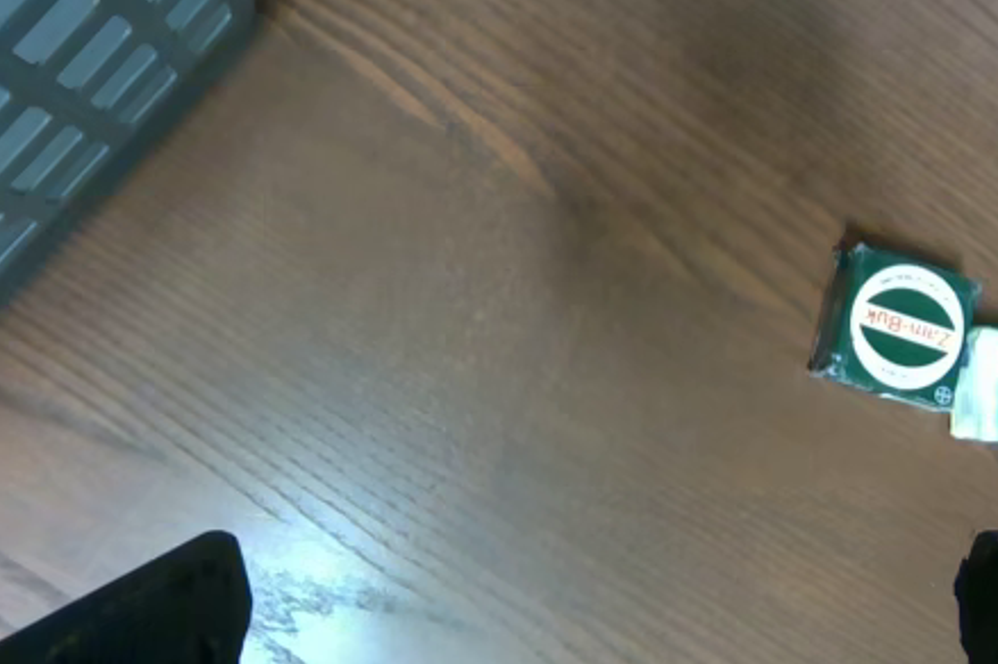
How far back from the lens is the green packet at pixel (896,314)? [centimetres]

Roughly 33.0 centimetres

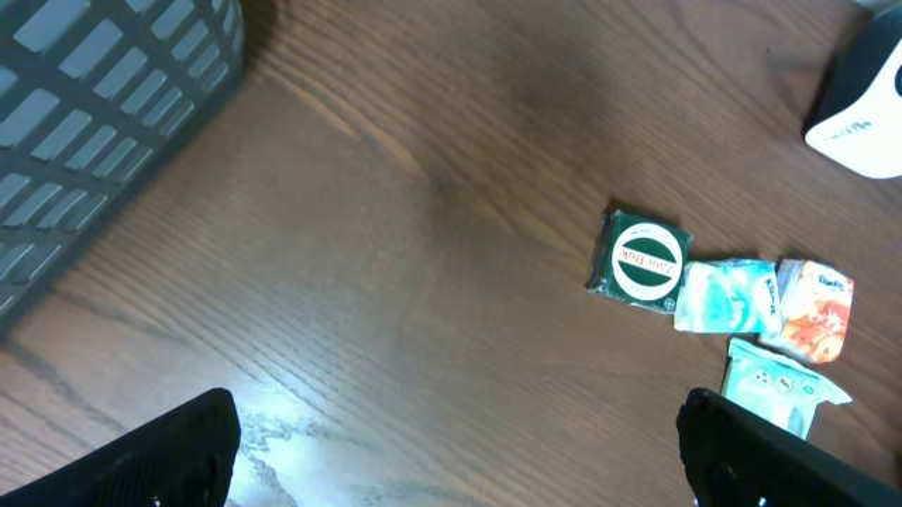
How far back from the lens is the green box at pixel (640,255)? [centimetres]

Roughly 33.0 centimetres

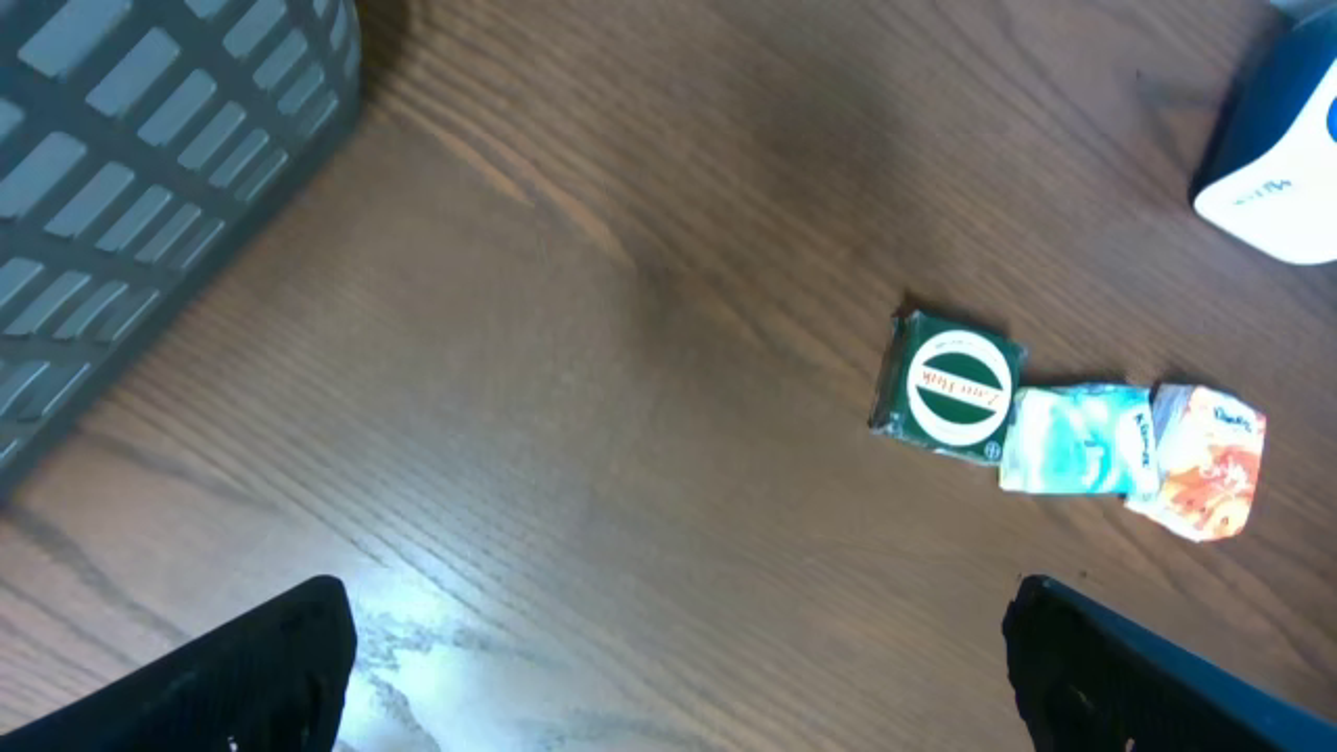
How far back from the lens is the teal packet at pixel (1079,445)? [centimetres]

Roughly 33.3 centimetres

